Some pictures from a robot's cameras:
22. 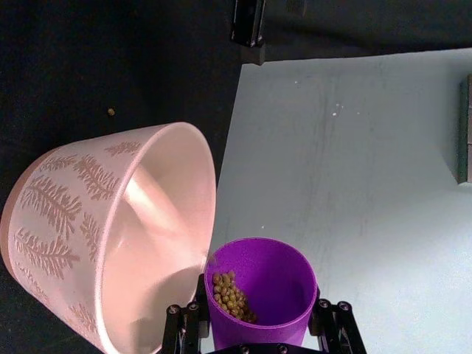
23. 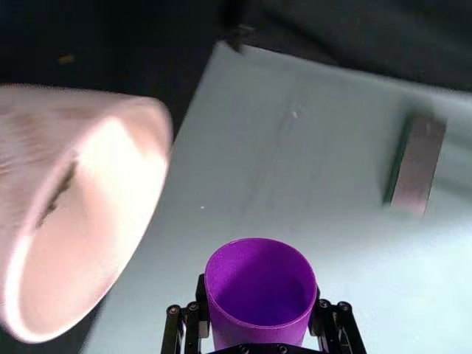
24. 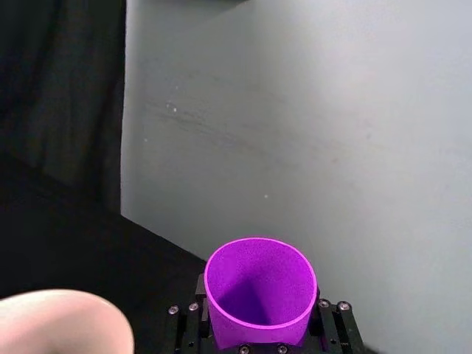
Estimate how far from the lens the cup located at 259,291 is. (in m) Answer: 0.162 m.
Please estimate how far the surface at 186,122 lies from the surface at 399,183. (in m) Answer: 0.547 m.
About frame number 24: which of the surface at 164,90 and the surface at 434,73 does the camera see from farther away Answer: The surface at 164,90.
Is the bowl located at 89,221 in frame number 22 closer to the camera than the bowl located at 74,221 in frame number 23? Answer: Yes.
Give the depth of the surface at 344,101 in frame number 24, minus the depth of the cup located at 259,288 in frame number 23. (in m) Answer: 0.462 m.
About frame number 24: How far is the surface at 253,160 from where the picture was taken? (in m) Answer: 0.739 m.
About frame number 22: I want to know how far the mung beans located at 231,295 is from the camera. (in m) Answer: 0.158 m.
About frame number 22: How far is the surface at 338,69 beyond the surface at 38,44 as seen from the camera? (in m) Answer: 0.636 m.
